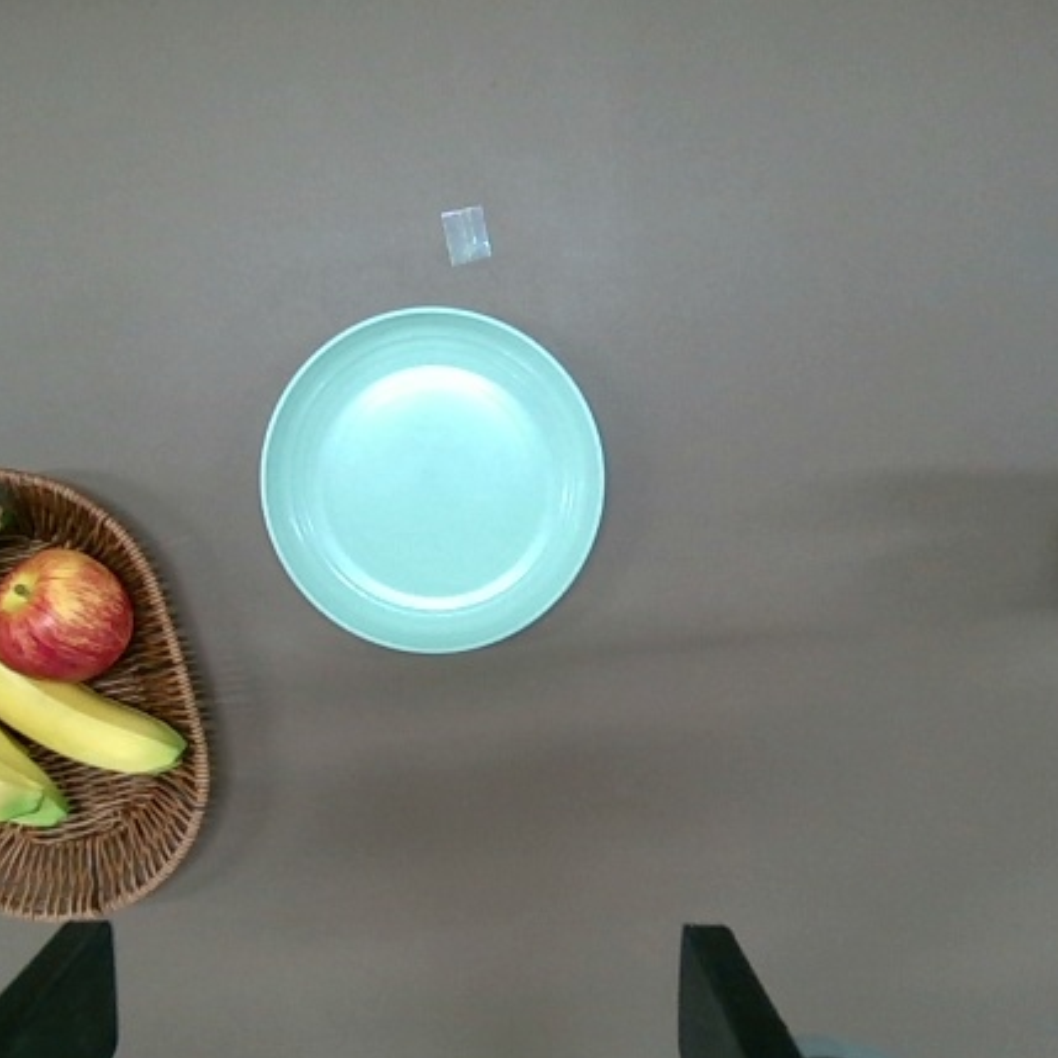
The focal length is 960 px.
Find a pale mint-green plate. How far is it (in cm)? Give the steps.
Pixel: (435, 479)
Endpoints: (432, 309), (432, 652)
Size in the image = 652 − 309 = 343 px
True size ≈ 19.7 cm
Depth = focal length × true size ÷ size in the image = 960 × 19.7 ÷ 343 = 55.1 cm
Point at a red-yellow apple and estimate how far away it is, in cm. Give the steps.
Pixel: (55, 620)
Endpoints: (57, 548), (57, 679)
Size in the image = 679 − 548 = 131 px
True size ≈ 7.3 cm
Depth = focal length × true size ÷ size in the image = 960 × 7.3 ÷ 131 = 53.5 cm
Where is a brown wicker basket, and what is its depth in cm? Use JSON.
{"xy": [127, 832], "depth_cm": 60.6}
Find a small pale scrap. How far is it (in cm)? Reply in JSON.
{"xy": [462, 225], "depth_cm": 55.0}
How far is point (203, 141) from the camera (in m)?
0.547
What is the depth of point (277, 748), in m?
0.601
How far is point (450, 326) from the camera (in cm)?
54.3
